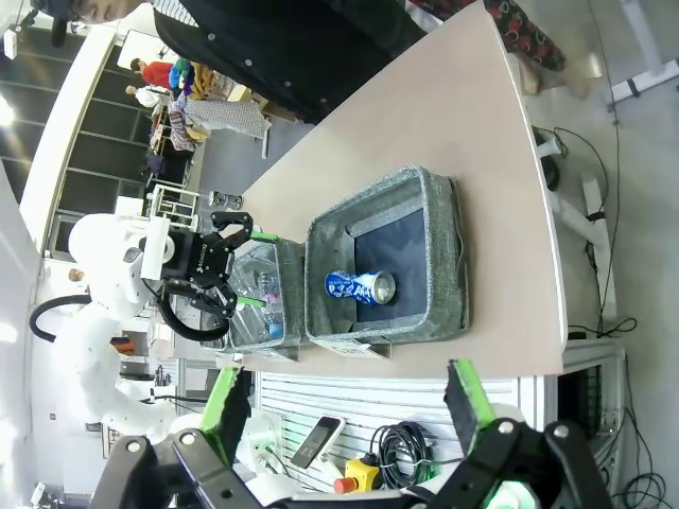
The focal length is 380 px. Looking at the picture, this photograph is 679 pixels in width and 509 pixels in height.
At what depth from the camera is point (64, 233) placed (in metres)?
4.944

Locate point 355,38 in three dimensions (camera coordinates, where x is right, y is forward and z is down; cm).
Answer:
(3.4, 74.4, -49.0)

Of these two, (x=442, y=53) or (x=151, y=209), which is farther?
(x=151, y=209)

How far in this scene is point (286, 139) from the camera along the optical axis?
10.188 ft

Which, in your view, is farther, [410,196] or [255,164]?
[255,164]

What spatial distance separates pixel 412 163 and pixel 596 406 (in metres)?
0.903

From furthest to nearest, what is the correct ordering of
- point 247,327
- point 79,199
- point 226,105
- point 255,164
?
point 79,199 → point 255,164 → point 226,105 → point 247,327

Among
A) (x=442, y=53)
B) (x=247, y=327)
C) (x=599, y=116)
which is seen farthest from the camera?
(x=599, y=116)

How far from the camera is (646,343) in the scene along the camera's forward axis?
2.878ft

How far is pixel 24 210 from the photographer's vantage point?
4.253 m

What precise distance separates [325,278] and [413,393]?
289mm

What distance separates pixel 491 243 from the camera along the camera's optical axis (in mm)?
471

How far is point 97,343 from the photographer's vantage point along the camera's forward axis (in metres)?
0.544

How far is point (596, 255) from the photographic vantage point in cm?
106.1

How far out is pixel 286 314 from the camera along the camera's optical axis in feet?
2.370

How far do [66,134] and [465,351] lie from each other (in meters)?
6.569

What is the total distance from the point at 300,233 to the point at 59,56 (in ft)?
22.292

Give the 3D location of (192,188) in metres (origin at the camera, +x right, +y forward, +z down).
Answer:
(-2.312, 5.599, -1.146)

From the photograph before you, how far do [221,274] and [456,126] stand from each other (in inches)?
16.15

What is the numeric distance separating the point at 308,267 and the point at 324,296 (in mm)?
59

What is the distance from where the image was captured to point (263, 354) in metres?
0.907

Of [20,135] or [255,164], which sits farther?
[20,135]

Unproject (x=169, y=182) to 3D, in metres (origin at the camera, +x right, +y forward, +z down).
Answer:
(-2.895, 5.931, -1.329)
